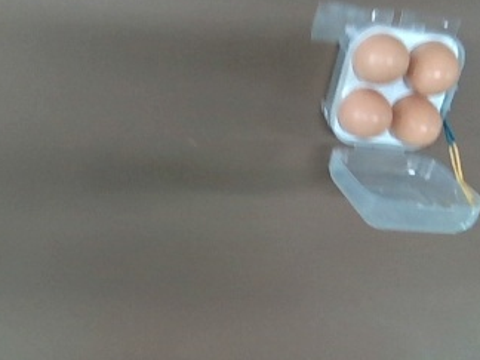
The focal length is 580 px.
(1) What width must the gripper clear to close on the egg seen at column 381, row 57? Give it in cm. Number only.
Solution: 4.2
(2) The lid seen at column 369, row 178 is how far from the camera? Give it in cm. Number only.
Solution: 45.9
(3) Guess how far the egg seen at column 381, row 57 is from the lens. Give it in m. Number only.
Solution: 0.448
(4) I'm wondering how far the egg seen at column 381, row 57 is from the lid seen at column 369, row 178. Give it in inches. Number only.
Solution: 3.8
